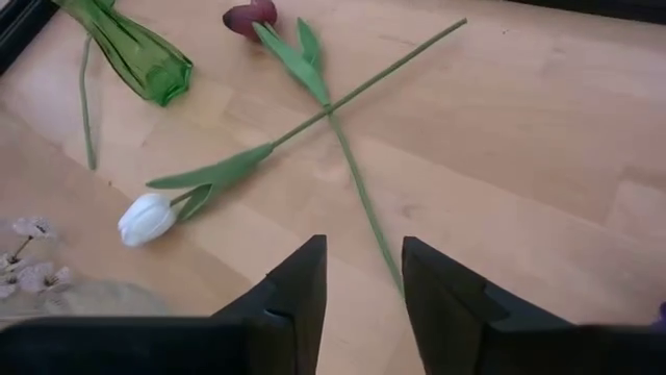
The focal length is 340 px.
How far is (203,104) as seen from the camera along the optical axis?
0.334m

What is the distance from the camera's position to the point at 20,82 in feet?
1.443

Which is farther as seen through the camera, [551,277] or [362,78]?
[362,78]

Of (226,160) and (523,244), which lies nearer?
(523,244)

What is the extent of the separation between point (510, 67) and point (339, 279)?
0.207m

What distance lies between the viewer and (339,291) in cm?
23.3

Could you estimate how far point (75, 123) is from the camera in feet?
1.243

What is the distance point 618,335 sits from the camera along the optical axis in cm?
3.5

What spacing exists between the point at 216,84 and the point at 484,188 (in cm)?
26.8

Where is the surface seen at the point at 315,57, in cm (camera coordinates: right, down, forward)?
(-1.7, -11.7, 30.0)

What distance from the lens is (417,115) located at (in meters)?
0.265

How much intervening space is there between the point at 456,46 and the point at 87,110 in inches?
15.68

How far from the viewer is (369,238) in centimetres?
24.1

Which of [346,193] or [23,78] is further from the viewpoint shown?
[23,78]

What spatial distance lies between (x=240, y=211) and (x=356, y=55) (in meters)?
0.172

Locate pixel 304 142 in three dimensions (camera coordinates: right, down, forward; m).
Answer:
(-0.026, -0.040, 0.286)

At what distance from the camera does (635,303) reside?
18.7 cm

